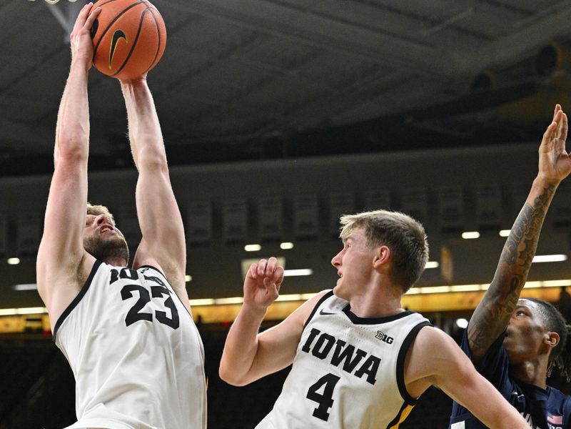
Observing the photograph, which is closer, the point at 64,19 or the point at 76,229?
the point at 76,229

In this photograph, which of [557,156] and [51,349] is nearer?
[557,156]

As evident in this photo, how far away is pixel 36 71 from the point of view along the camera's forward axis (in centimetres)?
1198

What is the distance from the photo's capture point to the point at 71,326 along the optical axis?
2.88m

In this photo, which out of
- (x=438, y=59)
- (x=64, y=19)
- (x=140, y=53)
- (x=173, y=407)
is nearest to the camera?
(x=173, y=407)

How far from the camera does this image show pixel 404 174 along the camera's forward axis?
13.9 metres

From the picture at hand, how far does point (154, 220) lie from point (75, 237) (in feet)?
1.73

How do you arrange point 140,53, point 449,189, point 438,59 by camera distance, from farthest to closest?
point 449,189, point 438,59, point 140,53

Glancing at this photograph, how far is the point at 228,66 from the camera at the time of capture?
1207 cm

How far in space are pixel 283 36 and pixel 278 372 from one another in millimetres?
6652

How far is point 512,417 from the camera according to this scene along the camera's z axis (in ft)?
8.41

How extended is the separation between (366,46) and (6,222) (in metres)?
7.94

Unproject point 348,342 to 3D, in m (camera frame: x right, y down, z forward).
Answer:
(0.24, 0.48, 2.84)

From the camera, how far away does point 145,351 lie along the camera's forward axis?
9.20 feet

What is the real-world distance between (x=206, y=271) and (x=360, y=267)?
1221 cm

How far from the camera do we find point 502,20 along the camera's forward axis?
35.3ft

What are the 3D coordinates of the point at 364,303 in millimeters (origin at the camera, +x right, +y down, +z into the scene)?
(306, 345, 2932)

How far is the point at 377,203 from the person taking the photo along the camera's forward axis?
13750 mm

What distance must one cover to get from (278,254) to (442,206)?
3180 millimetres

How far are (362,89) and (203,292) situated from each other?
17.1 ft

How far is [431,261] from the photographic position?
46.6ft

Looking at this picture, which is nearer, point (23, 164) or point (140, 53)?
point (140, 53)

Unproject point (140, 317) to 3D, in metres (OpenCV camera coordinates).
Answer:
(-0.55, 0.39, 2.86)
